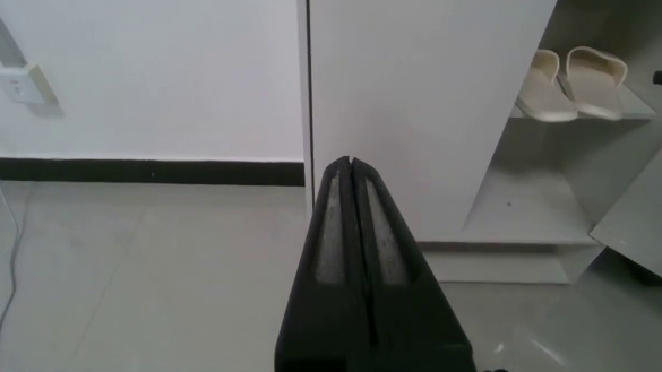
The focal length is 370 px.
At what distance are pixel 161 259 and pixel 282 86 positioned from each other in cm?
35.8

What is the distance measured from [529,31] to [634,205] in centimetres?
30.2

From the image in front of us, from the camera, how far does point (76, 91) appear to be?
23.51 inches

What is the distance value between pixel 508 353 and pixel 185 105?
25.34 inches

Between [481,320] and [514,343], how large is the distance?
0.175ft

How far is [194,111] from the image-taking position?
0.624 metres

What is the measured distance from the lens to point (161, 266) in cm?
60.9

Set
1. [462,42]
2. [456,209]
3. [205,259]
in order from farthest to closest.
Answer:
[205,259], [456,209], [462,42]

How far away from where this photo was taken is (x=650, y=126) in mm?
441

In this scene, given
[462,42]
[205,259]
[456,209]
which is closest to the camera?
[462,42]

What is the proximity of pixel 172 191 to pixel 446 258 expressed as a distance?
524 mm

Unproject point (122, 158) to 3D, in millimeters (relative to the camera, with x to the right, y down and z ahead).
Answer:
(-399, -52, 686)

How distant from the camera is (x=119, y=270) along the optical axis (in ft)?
1.978

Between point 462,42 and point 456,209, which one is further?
point 456,209

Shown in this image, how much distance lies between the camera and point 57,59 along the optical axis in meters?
0.561

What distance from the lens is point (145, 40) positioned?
1.785 feet

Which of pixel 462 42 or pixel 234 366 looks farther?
pixel 234 366

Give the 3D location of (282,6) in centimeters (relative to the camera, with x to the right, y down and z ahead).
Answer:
(-7.0, -25.3, 51.3)

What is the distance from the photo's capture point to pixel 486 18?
310 mm

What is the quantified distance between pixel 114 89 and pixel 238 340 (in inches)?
17.80

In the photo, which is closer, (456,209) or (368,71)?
(368,71)

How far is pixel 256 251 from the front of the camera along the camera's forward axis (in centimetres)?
63.2

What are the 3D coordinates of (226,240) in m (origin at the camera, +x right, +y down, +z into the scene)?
(-0.186, 0.096, 0.643)
